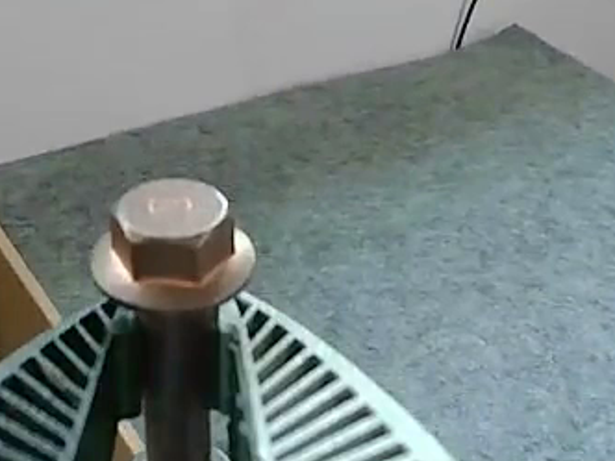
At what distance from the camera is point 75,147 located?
46.2cm

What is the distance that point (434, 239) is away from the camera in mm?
436

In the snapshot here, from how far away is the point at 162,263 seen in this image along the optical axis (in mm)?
106

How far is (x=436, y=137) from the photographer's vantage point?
1.733 ft

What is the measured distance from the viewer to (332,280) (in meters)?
0.39

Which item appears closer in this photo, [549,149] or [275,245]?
[275,245]

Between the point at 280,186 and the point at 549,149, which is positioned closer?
the point at 280,186

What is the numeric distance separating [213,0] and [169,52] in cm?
4.1

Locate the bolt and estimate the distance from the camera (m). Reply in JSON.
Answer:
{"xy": [171, 250], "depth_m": 0.105}

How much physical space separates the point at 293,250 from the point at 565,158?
0.688 feet

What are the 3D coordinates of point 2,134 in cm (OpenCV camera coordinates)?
(-17.2, -5.4, 45.6)

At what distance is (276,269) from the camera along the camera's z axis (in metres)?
0.39

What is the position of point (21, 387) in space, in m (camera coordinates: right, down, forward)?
(-0.035, 0.019, 0.101)

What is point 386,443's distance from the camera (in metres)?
0.10

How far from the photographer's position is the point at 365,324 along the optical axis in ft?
1.22

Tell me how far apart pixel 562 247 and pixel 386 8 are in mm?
226

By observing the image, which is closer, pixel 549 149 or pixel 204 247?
pixel 204 247

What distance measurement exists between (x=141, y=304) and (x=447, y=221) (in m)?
0.36
